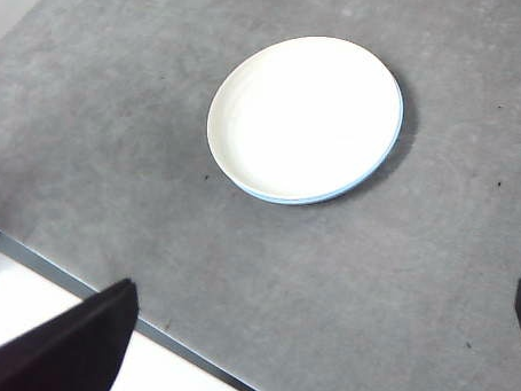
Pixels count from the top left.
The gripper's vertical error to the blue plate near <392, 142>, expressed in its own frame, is 86 millimeters down.
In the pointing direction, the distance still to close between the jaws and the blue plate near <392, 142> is 378 millimeters.
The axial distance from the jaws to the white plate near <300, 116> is 436 millimeters.
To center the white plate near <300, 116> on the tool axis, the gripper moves 28 millimeters left and 75 millimeters down.
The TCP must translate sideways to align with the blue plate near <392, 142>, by 64 millimeters right.
